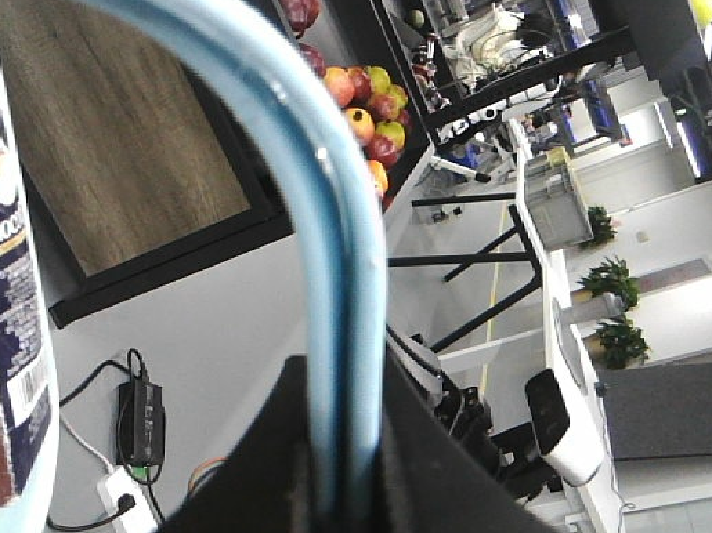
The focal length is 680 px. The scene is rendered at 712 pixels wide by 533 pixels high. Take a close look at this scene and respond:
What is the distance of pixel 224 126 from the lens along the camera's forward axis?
1168 millimetres

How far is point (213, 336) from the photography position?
6.299 ft

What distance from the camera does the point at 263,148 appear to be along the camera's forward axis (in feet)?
0.272

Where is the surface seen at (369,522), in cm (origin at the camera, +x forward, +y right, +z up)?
(9.8, 0.2, -3.6)

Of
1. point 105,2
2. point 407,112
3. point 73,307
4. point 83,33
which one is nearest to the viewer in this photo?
point 105,2

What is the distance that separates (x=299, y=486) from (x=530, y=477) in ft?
1.452

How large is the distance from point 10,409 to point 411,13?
7.359 feet

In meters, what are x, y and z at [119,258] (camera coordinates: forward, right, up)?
(1.334, -0.466, 0.015)

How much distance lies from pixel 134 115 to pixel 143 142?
51mm

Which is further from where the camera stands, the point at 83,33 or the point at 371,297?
the point at 83,33

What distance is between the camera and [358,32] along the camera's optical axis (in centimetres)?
156.2

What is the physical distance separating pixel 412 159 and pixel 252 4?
0.623 meters

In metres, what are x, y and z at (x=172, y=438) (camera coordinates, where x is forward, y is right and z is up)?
(1.648, -0.440, -0.411)

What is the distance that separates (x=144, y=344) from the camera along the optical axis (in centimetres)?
164.8

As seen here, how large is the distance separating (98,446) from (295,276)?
113.2 centimetres

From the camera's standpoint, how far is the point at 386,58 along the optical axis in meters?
1.582

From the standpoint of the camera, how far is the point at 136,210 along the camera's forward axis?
128.0cm

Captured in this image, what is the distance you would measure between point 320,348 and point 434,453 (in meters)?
0.021

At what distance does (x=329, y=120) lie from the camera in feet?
0.267

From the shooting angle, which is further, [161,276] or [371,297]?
[161,276]

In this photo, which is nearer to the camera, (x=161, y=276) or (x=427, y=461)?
(x=427, y=461)

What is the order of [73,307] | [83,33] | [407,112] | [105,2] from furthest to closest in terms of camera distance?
1. [407,112]
2. [73,307]
3. [83,33]
4. [105,2]

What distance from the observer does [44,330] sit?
246mm
